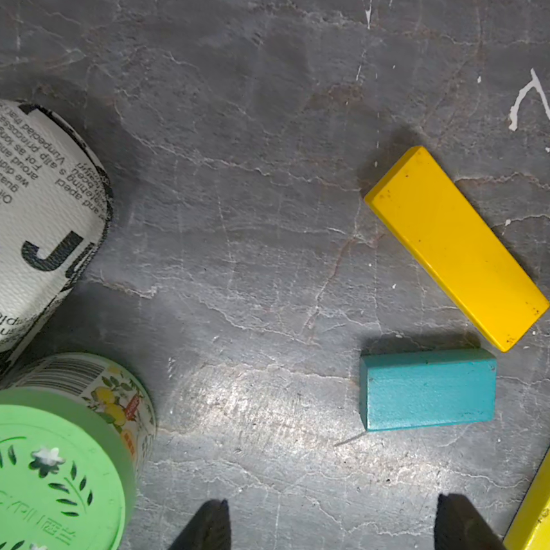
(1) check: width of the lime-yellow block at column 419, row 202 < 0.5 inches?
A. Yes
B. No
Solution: B. No
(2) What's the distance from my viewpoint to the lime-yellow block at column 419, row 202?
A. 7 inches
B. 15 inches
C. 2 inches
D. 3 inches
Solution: A. 7 inches
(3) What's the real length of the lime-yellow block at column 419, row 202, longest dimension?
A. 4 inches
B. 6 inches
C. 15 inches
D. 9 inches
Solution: A. 4 inches
